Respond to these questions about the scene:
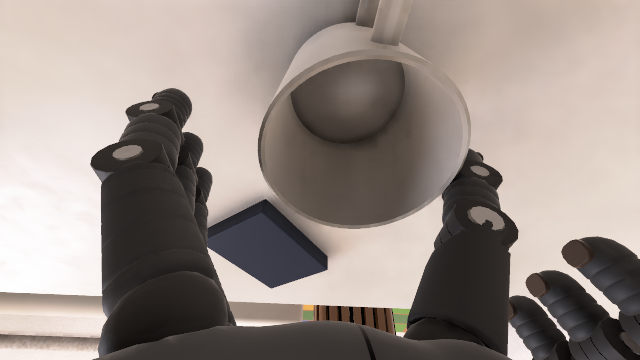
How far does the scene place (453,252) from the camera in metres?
0.076

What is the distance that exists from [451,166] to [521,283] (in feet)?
1.179

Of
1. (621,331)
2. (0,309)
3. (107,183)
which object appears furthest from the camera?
(0,309)

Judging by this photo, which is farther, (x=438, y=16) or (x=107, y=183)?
(x=438, y=16)

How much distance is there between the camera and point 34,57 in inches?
6.49

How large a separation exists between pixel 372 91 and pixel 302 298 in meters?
0.333

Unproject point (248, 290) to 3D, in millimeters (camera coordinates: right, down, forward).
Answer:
(-109, 168, 368)

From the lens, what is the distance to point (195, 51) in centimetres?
16.1

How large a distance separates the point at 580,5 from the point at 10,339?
2.245 metres

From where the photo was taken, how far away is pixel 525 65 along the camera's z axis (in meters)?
0.164

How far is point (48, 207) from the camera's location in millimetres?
258

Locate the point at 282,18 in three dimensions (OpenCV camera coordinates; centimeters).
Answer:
(-2.3, -9.9, 14.9)

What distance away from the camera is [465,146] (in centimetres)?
10.0

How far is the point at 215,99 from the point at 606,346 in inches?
9.11

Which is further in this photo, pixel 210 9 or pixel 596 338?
pixel 210 9

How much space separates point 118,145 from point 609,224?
1.391ft

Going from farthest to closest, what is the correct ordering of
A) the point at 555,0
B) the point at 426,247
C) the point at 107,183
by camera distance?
the point at 426,247 > the point at 555,0 > the point at 107,183

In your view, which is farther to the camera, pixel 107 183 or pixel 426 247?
pixel 426 247

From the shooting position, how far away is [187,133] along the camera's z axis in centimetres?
12.7

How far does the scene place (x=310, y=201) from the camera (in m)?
0.137

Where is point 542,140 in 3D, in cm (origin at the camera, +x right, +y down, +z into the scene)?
(18.3, -3.3, 20.0)

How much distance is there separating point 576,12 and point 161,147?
23.2 centimetres

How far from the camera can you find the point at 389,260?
0.312m
